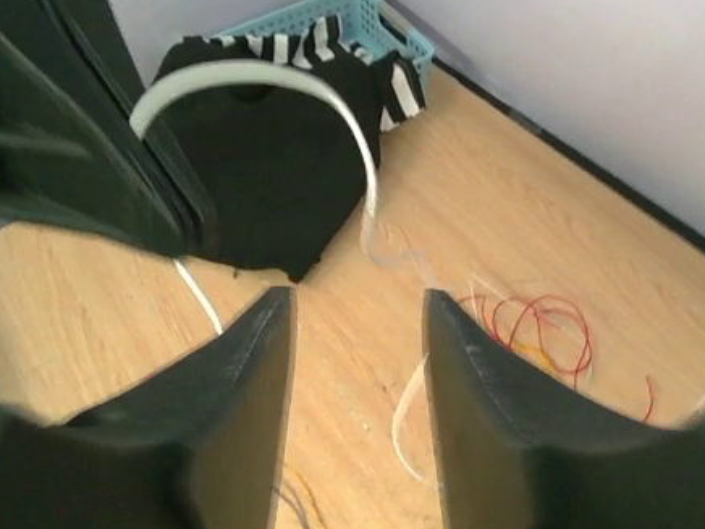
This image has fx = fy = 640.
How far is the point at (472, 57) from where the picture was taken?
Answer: 34.9 in.
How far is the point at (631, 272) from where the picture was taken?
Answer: 26.5 in.
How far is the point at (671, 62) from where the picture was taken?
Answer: 24.3 in.
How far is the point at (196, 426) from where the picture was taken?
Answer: 2.9 in.
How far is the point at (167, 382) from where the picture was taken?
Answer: 3.6 in.
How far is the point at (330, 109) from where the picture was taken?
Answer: 28.8 in.
